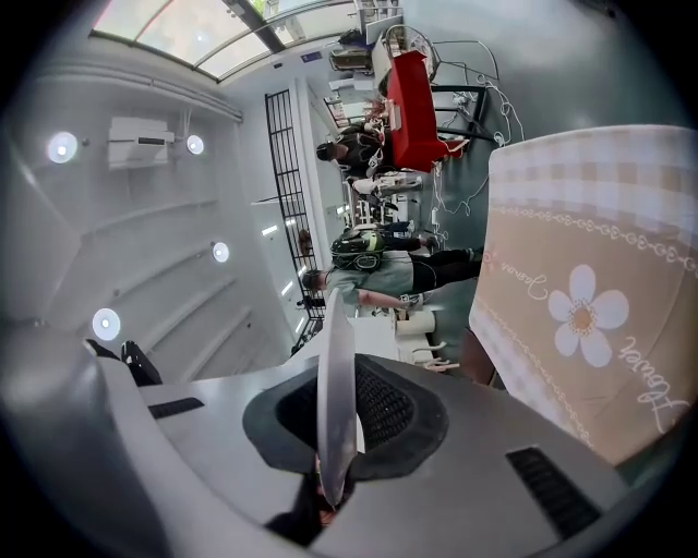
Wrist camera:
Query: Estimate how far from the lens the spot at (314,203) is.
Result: 170.6in
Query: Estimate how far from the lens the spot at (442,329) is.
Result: 90.9in
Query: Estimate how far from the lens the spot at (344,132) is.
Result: 56.1in
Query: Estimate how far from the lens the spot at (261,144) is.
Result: 154.6in
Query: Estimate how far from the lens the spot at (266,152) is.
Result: 160.2in
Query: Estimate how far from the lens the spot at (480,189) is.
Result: 45.3in
